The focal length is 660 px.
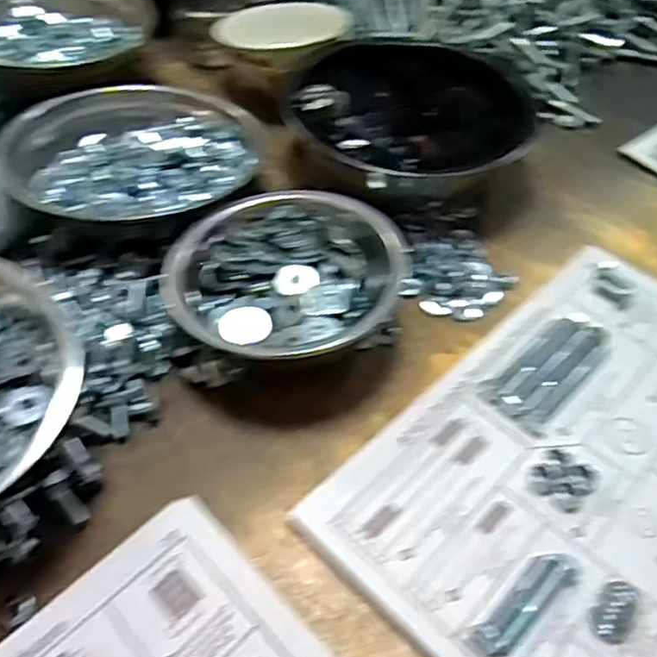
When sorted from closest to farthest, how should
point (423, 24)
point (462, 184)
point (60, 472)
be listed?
point (60, 472) → point (462, 184) → point (423, 24)

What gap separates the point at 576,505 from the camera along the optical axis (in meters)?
0.44

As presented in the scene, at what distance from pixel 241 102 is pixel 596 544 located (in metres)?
0.60

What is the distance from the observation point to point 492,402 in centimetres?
49.5

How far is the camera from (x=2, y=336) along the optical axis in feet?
1.45

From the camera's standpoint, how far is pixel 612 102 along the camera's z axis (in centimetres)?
83.1

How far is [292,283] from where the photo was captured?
52.9cm

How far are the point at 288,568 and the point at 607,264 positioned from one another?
38.3cm

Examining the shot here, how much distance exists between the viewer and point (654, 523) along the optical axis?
436mm

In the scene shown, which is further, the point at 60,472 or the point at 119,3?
the point at 119,3

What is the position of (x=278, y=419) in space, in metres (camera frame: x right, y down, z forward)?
(-0.037, 0.066, 0.486)

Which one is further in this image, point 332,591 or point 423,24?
point 423,24

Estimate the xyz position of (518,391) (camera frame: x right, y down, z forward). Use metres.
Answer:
(0.144, 0.048, 0.500)

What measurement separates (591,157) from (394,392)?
1.317 feet

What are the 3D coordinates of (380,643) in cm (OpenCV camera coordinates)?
(3.1, 18.5, 39.0)

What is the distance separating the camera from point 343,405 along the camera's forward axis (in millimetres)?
494

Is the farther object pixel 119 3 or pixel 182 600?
pixel 119 3

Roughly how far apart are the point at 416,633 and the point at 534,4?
0.71m

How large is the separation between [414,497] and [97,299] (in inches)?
11.17

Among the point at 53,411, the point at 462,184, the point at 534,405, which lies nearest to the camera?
the point at 53,411

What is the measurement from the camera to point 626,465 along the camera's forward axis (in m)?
0.46

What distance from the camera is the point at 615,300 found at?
566mm

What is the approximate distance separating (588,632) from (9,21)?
2.717 ft
